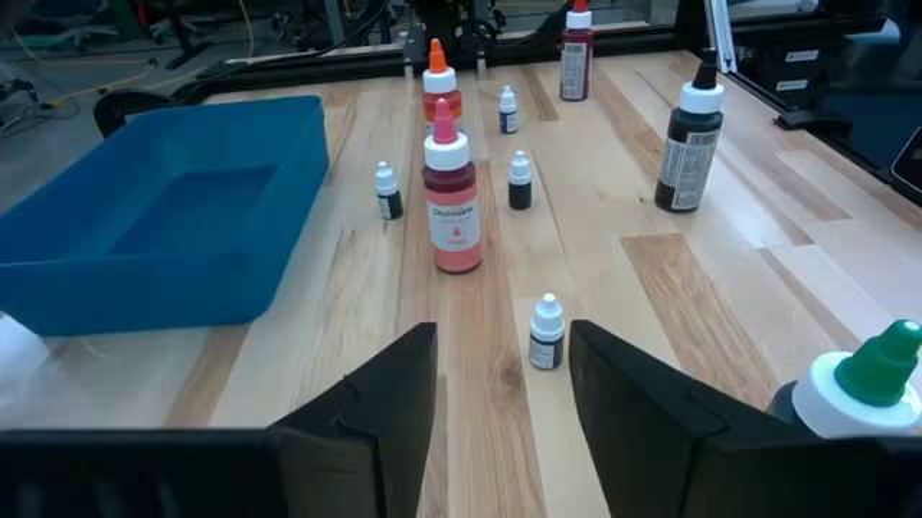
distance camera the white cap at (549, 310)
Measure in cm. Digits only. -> 24.6
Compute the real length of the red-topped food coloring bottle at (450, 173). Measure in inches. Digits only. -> 4.7
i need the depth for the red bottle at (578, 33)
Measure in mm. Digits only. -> 530
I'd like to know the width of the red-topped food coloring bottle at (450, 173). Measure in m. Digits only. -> 0.032
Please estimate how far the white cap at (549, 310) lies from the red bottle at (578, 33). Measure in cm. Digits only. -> 41.3
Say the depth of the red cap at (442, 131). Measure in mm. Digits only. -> 282
